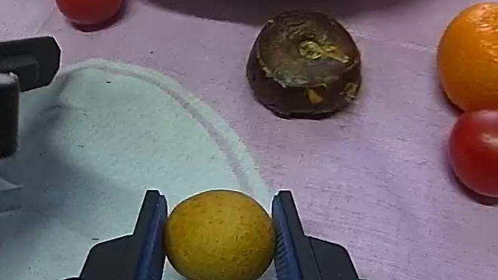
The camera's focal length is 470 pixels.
Scanning the photo from right to left, which object comes up first: the tomato at pixel [492, 147] or the dark fruit at pixel [303, 65]?
=> The tomato.
An arm moving in from the image's right side grabs the first object it reaches horizontally. Which is it, the dark fruit at pixel [303, 65] or the tomato at pixel [492, 147]?
=> The tomato.
From which side should air be blown at the orange fruit at pixel [492, 58] to move it toward the photo's middle, right or left?
=> Right.
